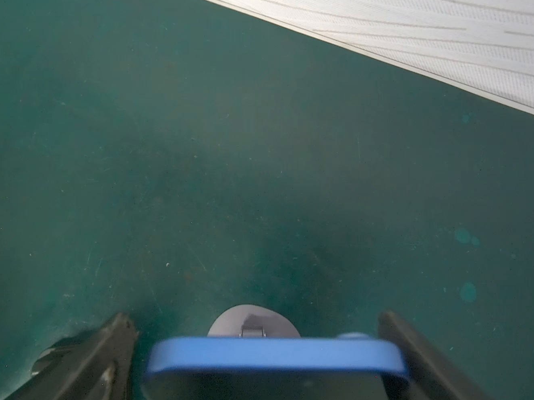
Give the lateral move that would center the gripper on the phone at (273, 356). 6 mm right
